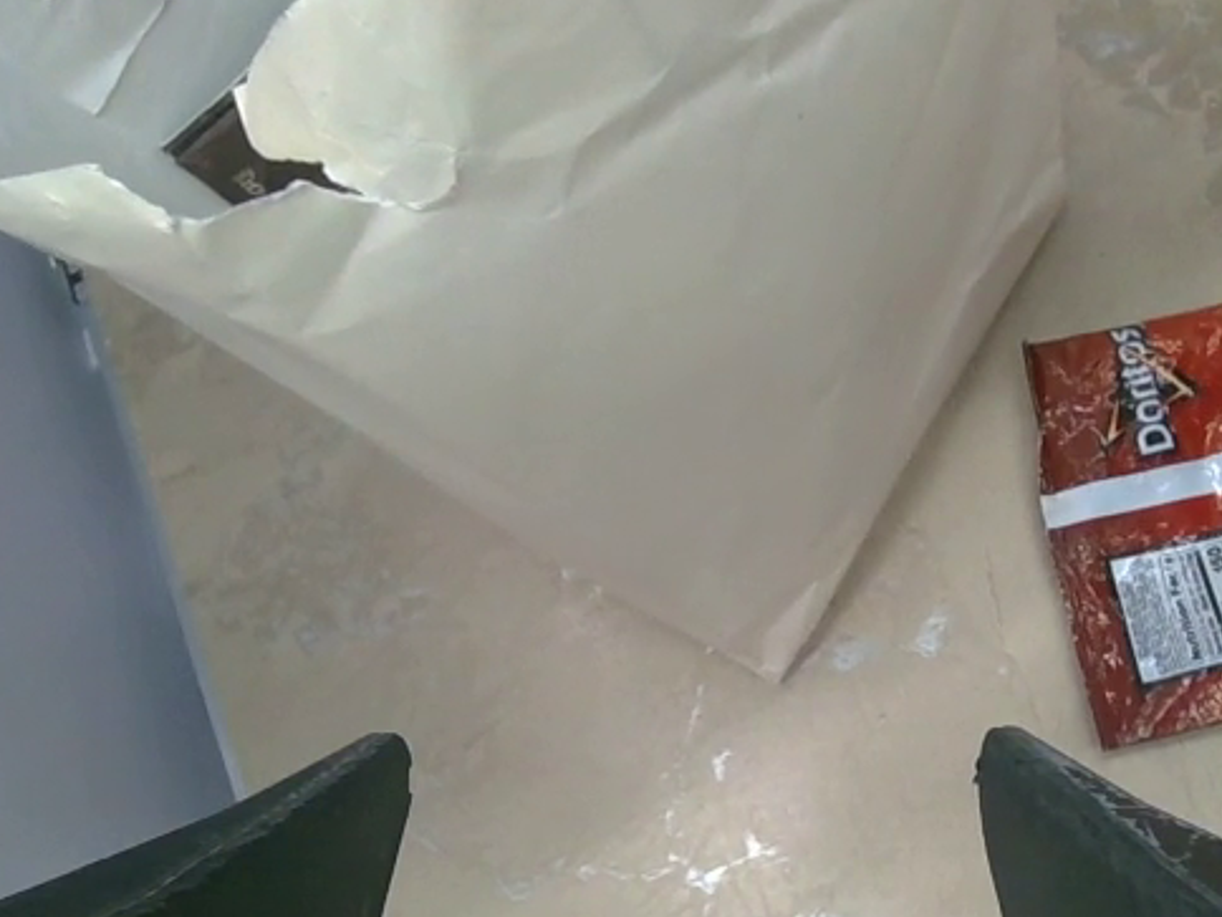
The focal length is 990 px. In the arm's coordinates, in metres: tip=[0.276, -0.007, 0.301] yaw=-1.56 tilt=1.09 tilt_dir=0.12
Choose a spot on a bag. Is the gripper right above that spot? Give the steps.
Bag: at (662, 253)
Going straight down, the gripper lands at: (854, 800)
Error right in the image ≈ -0.019 m
Error up in the image ≈ 0.113 m
Image right, in the arm's axes = (cos(yaw), sin(yaw)) = (cos(-1.56), sin(-1.56)) = (0.011, -1.000)
Image up, in the arm's axes = (-sin(yaw), cos(yaw)) = (1.000, 0.011)
Move = error right × image right + error up × image up = -0.019 × (0.011, -1.000) + 0.113 × (1.000, 0.011) = (0.113, 0.020) m
Target = tip + move = (0.276, -0.007) + (0.113, 0.020) = (0.389, 0.013) m
Distance to move = √(0.113² + 0.020²) = 0.115 m
Lined up (within 0.02 m)? 0.115 ≥ 0.02, so no
